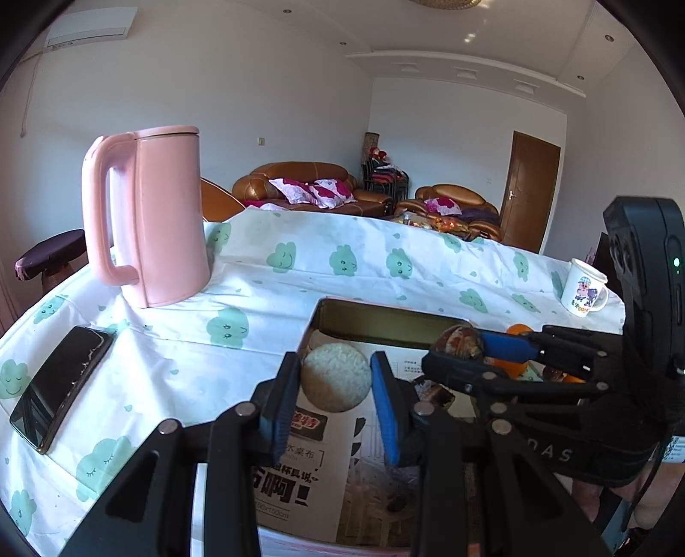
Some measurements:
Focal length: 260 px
Guess how far point (341, 350) is from the lens. Use centimeters.
Answer: ~11.4 cm
Guess how far point (400, 80) is from the lens. Use centimeters.
Answer: ~347.7 cm
Guess how far point (286, 219) is from the lens. Use centimeters.
Answer: ~42.8 cm
Guess how far point (504, 480) is from the lens. Use centimeters.
Answer: ~4.3 cm
Guess how far point (232, 498) is from the lens. Use centimeters.
Answer: ~4.2 cm
Guess how far point (546, 390) is from the lens. Use centimeters.
Answer: ~8.0 cm
From where this photo was taken, how far away is point (512, 208)? Use centimeters.
Answer: ~343.9 cm
